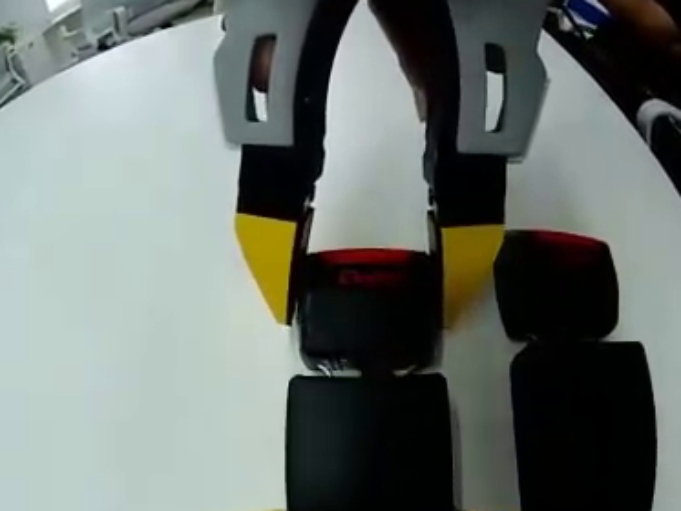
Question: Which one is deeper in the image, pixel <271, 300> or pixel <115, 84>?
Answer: Pixel <115, 84>

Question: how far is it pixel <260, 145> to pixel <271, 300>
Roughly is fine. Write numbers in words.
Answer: Two inches

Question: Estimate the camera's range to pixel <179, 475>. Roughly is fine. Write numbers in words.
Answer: Five inches

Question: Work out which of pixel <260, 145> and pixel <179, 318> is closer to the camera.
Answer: Pixel <260, 145>

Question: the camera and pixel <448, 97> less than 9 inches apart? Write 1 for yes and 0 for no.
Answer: 1

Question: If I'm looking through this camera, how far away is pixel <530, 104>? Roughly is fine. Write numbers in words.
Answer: Four inches

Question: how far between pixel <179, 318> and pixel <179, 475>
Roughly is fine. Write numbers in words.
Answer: Three inches

